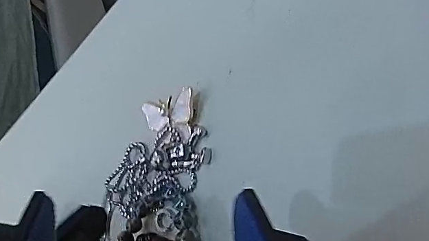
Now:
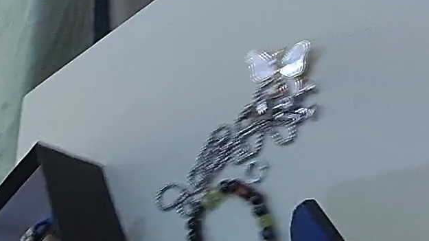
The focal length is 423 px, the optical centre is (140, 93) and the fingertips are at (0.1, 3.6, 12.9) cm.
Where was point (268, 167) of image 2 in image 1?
[175, 214]
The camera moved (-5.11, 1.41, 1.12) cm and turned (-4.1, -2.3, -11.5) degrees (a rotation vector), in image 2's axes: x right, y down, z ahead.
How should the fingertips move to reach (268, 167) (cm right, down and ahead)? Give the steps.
Match in image 1: (175, 214)
Lens distortion: small
With the camera's turn undone = (175, 214) rotated by (4.1, 2.3, 11.5) degrees = (170, 188)
Disparity in x = 170 - 268 = -98 px
Pixels from centre = 170 - 140 = 30 px
Depth = (focal length * move right - pixels from centre * move ahead) / disparity = (423 * (-5.11) - 30 * 1.12) / (-98) = (-2161.53 - 33.6) / (-98) = -2195.13 / (-98) = 22.4 cm
Right of the camera: about 7.1 cm
Down from the camera: about 4.1 cm
From the fingertips = (right, down, depth) - fingertips = (7.1, 4.1, 22.4) - (0.1, 3.6, 12.9) = (7.0, 0.5, 9.5) cm
Would closing now pinch that exact spot? no
